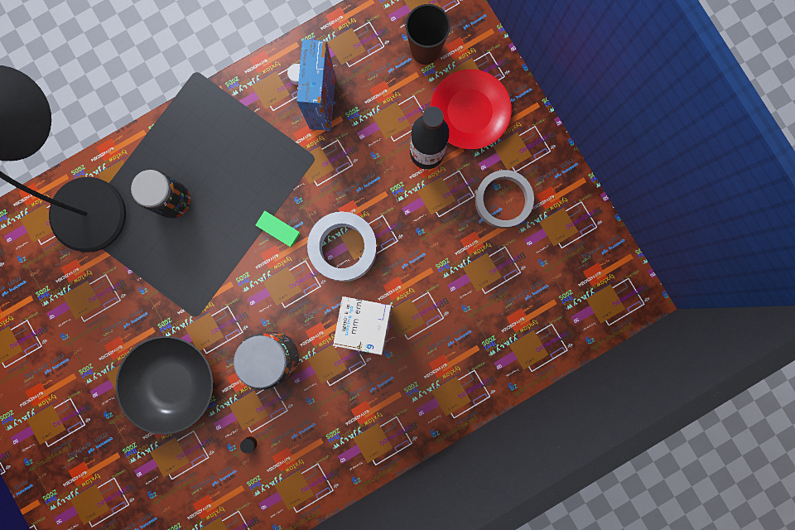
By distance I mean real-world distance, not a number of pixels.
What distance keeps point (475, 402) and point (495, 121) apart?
0.490m

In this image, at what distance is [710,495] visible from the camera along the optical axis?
1928 millimetres

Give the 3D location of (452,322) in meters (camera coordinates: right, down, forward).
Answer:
(0.095, 0.099, 1.259)

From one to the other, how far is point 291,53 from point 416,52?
0.230 metres

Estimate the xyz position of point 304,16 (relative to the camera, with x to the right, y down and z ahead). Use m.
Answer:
(-0.259, -0.692, 2.025)

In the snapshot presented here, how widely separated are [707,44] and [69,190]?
40.36 inches

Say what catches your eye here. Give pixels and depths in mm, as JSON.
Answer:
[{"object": "box", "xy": [363, 325], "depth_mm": 1038}, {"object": "cup", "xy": [426, 32], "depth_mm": 1274}]

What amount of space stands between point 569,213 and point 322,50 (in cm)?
50.3

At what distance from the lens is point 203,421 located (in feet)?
4.095

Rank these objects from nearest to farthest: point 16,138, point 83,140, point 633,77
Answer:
point 633,77 → point 16,138 → point 83,140

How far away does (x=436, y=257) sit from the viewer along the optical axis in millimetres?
1267

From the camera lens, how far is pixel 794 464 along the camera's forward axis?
1933 mm

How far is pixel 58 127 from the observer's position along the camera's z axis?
6.577 feet

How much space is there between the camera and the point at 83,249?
1.253 meters

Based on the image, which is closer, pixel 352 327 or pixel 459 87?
pixel 352 327

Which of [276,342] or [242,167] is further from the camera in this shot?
[242,167]

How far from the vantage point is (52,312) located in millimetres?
1262

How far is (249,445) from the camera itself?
1220 mm
